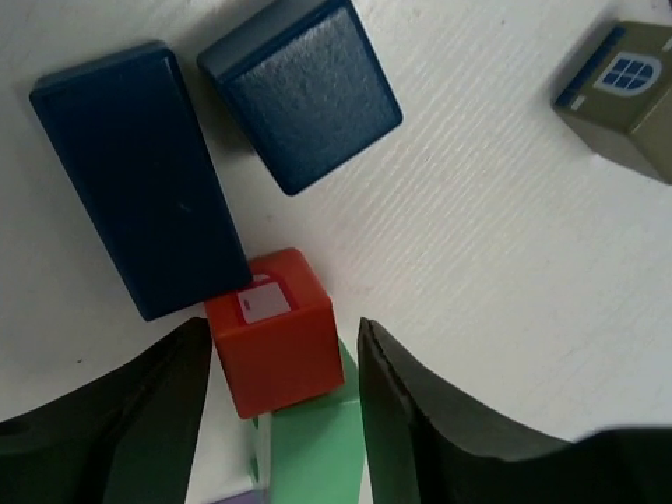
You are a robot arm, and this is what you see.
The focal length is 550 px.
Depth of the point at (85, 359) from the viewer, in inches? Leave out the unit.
5.8
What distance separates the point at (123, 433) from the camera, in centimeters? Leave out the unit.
7.7
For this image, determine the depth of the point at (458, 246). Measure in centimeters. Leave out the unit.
17.7
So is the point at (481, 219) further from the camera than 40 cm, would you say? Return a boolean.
false
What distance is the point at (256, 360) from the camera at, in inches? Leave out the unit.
5.1
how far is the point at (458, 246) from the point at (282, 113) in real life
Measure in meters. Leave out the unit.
0.090
